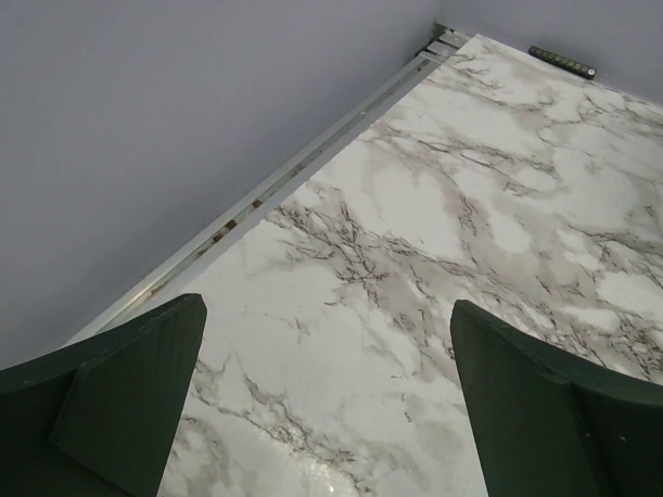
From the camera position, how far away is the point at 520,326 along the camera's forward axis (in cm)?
29.3

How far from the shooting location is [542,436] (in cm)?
7.9

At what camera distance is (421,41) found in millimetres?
539

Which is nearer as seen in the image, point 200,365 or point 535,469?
point 535,469

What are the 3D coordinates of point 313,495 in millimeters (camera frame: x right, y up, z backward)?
(-10, -137, -232)

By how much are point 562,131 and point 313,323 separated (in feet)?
1.04

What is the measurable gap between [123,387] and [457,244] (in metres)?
0.28

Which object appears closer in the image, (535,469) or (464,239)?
(535,469)

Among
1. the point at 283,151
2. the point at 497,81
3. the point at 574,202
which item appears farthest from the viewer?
the point at 497,81

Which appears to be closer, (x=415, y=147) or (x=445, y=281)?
(x=445, y=281)

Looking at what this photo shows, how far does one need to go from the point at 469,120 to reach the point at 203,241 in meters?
0.28

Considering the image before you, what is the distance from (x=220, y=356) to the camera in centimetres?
27.6

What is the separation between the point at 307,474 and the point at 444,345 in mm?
119

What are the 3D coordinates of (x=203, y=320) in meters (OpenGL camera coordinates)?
(-0.046, -0.026, -0.151)

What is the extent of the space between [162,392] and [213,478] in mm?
149

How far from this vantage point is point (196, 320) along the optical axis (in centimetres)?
14.4

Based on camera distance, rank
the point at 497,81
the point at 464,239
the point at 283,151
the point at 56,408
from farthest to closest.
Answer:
1. the point at 497,81
2. the point at 283,151
3. the point at 464,239
4. the point at 56,408

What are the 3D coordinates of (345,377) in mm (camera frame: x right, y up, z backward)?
(9, -82, -270)

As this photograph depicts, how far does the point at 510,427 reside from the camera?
0.308 feet

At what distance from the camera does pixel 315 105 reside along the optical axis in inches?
16.41

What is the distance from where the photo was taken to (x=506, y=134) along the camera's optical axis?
40.9cm

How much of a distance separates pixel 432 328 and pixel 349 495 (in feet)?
0.39

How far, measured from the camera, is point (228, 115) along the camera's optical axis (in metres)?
0.33
